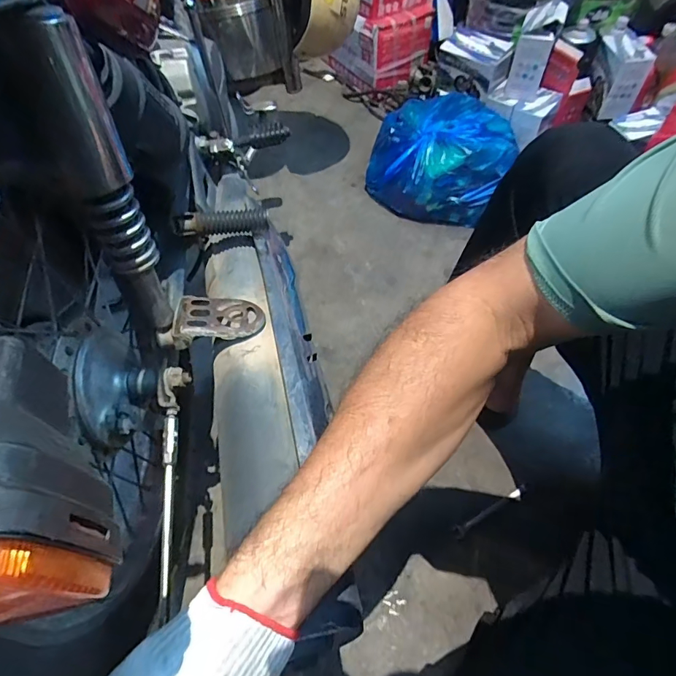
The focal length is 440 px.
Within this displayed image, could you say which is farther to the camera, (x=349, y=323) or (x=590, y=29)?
(x=590, y=29)

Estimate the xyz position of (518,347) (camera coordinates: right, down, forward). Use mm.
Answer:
(116, 6, 280)

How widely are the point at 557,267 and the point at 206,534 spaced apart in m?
0.67

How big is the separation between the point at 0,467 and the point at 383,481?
0.673ft

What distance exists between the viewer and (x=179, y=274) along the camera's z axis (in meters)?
0.56

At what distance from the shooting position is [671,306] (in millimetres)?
220

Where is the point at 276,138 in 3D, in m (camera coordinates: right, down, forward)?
(-0.114, -0.370, 0.806)

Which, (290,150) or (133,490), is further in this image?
(290,150)

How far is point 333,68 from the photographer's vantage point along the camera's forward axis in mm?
1522

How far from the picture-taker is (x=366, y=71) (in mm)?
1411

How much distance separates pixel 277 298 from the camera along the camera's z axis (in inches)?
19.29

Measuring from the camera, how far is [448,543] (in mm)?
677

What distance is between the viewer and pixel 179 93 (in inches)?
27.06

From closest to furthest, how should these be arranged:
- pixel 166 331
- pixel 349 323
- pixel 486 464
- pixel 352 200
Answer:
pixel 166 331 < pixel 486 464 < pixel 349 323 < pixel 352 200

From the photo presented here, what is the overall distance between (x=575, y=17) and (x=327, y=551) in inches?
59.77

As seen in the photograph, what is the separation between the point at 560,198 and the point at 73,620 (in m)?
0.64

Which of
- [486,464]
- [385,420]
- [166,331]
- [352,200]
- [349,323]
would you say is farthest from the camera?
[352,200]

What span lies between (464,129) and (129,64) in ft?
2.68

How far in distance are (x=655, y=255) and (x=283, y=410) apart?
1.008ft

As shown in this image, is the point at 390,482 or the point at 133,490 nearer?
the point at 390,482

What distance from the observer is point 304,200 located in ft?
3.71

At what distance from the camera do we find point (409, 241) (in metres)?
1.04

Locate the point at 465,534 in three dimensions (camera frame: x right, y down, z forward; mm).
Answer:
(200, 309, 684)
